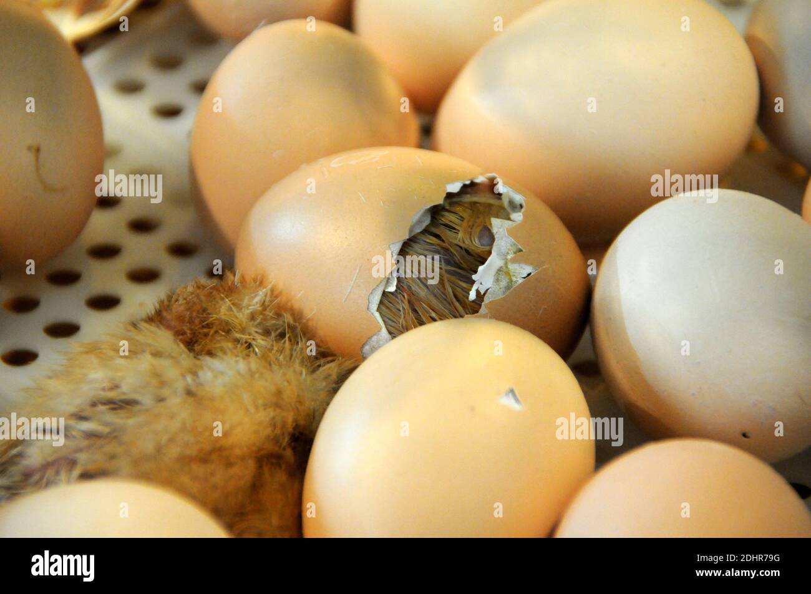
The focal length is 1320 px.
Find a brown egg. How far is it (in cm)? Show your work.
Pixel: (435, 263)
Edge pixels: (243, 227), (586, 275)
Size in pixels = √((586 - 243)² + (275 - 227)²) = 346 px
Physical size ≈ 5.6 cm
Depth = focal length × physical size / size in pixels = 1320 × 5.6 / 346 = 21.4 cm
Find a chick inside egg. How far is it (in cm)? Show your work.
Pixel: (454, 259)
Edge pixels: (364, 353), (516, 194)
Size in pixels = √((516 - 364)² + (353 - 194)²) = 220 px
Physical size ≈ 3.5 cm
Depth = focal length × physical size / size in pixels = 1320 × 3.5 / 220 = 21.0 cm
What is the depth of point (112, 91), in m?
0.28
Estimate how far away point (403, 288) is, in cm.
20.9
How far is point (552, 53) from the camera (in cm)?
23.1
